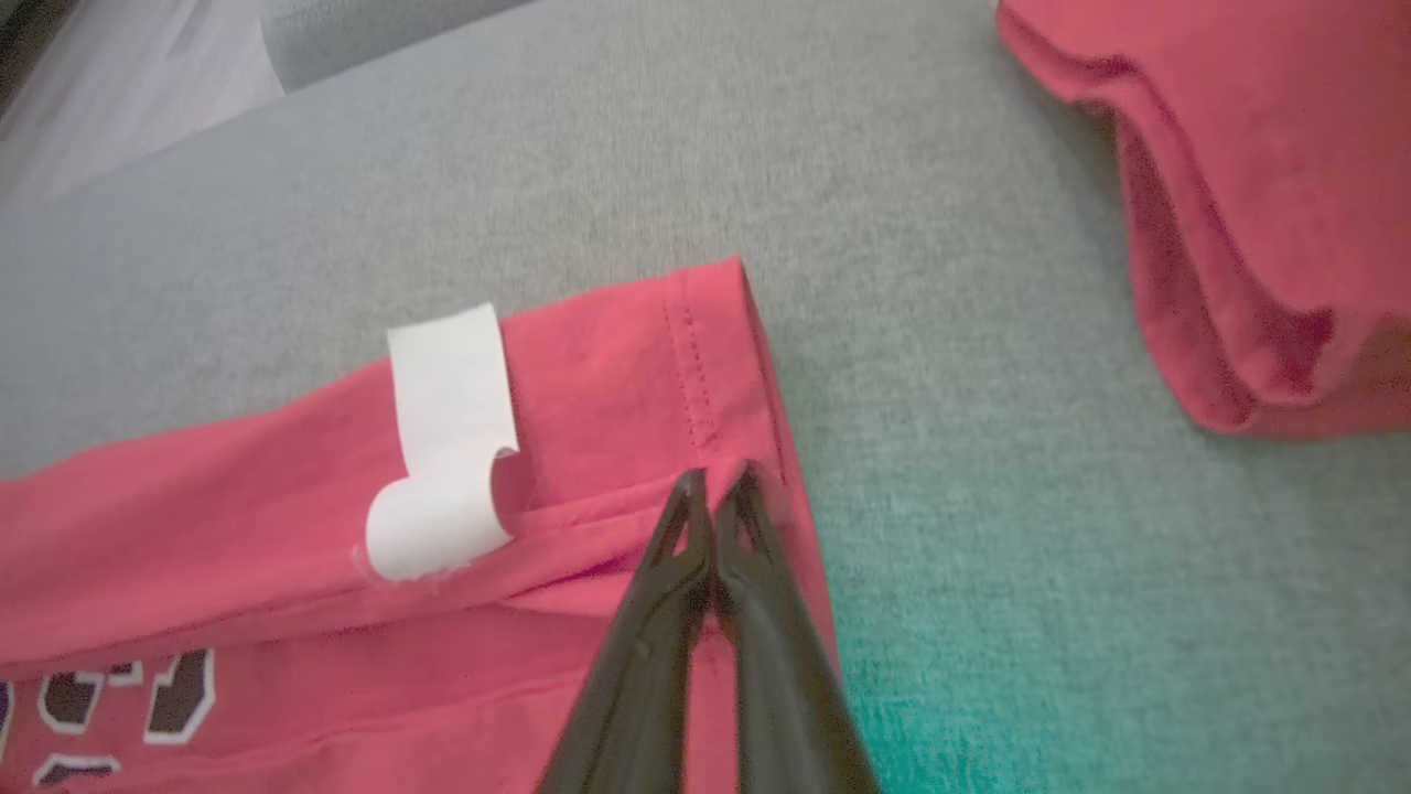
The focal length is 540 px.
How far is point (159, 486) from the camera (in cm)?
13.0
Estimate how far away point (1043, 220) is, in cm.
12.9
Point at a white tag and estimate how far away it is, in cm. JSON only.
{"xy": [441, 441], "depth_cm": 11.6}
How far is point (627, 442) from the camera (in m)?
0.12
